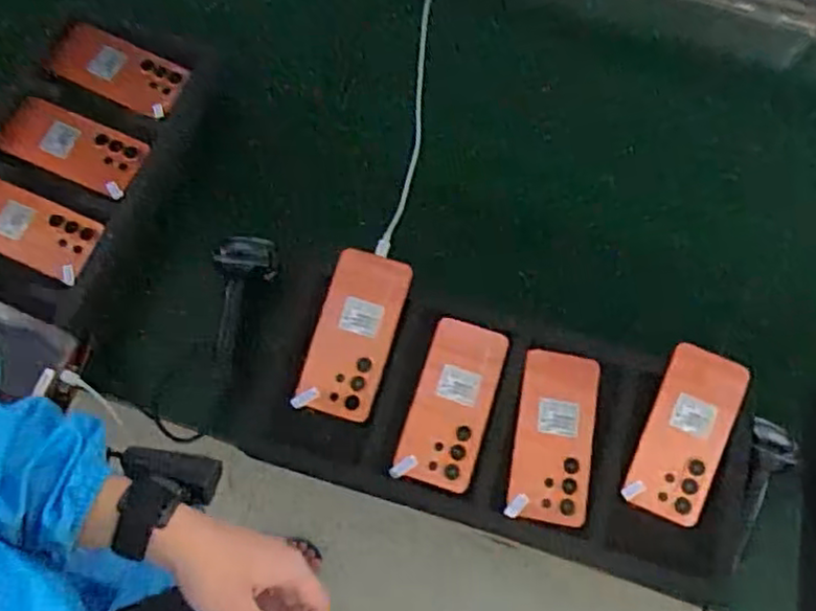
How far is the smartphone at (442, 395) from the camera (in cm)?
73.4
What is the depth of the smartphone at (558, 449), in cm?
72.2
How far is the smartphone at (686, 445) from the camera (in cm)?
71.6
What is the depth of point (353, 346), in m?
0.74
